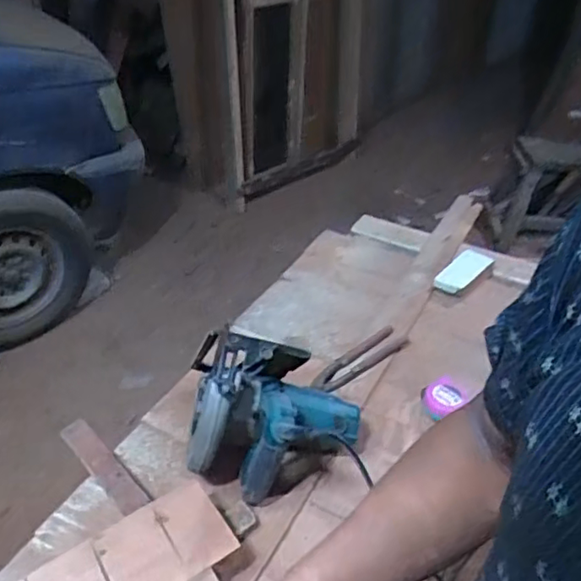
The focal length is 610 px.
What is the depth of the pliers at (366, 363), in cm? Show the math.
Edges: (318, 389), (402, 336)
Actual size across the view ≈ 16.3 cm
Size in pixels = √((402 − 318)² + (389 − 336)²) = 99 px
Depth = focal length × actual size ÷ size in pixels = 610 × 16.3 ÷ 99 = 100.4 cm
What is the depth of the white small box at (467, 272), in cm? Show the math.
Edges: (440, 291), (482, 253)
Actual size across the view ≈ 10.8 cm
Size in pixels = √((482 − 440)² + (291 − 253)²) = 57 px
Depth = focal length × actual size ÷ size in pixels = 610 × 10.8 ÷ 57 = 115.6 cm
